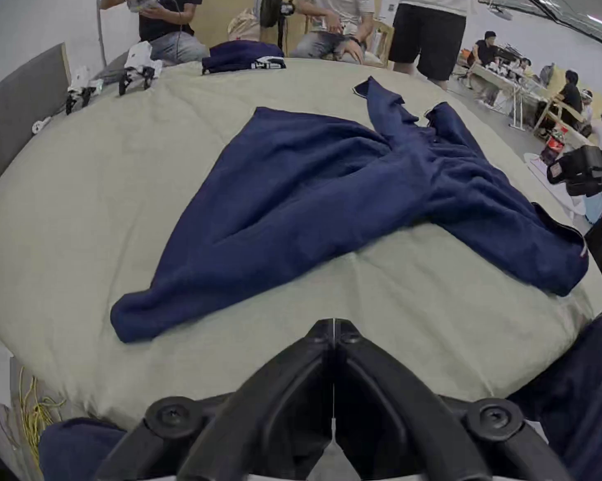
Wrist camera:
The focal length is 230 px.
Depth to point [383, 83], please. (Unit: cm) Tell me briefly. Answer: Somewhere near 65.9 centimetres.
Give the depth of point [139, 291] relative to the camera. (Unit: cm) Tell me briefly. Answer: Somewhere near 20.6 centimetres.
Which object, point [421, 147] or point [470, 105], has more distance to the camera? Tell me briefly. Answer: Looks like point [470, 105].
